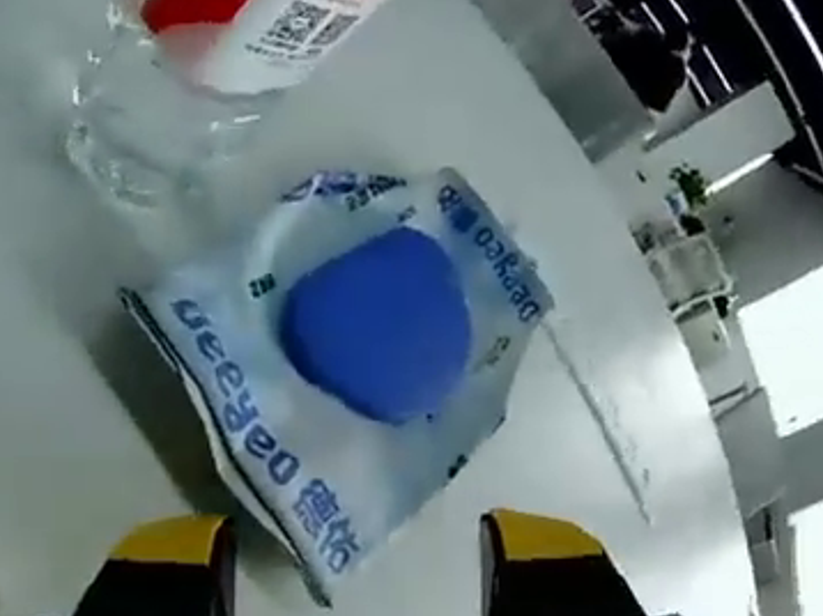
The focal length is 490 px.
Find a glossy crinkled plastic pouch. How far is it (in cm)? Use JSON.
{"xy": [332, 476], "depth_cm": 13.9}
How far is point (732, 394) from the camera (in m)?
2.449
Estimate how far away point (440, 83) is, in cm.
39.2
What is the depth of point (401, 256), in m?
0.212
